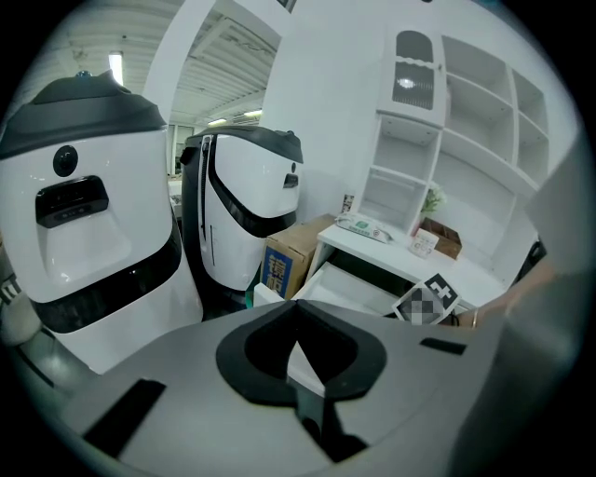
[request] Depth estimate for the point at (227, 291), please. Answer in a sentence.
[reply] That's 74.5 cm.
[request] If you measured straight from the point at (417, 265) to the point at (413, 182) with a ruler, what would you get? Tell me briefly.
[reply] Around 39.7 cm, point to point.
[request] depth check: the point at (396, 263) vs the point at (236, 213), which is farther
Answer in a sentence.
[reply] The point at (236, 213) is further.
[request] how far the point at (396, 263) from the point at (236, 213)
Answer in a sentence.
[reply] It's about 60.2 cm.
